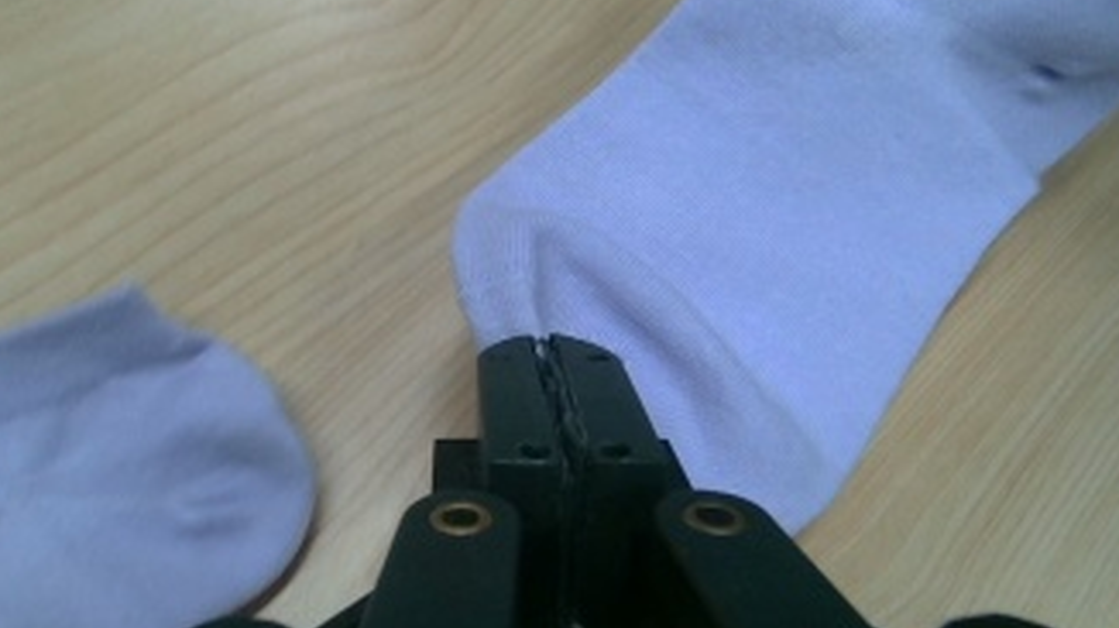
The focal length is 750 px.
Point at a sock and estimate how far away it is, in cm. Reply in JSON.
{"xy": [739, 228], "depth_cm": 13.8}
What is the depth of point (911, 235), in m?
0.151
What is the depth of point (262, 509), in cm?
14.3
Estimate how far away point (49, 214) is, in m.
0.176
